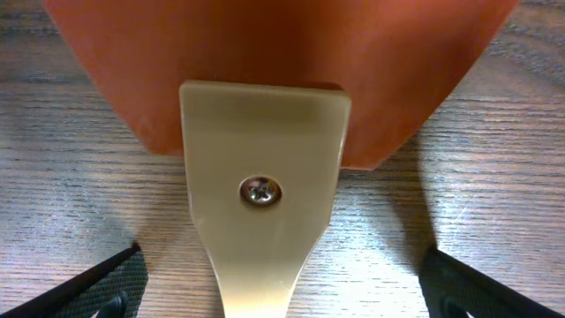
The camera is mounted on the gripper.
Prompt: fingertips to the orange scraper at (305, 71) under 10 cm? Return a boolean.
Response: True

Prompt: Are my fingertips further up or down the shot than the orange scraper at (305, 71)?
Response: Down

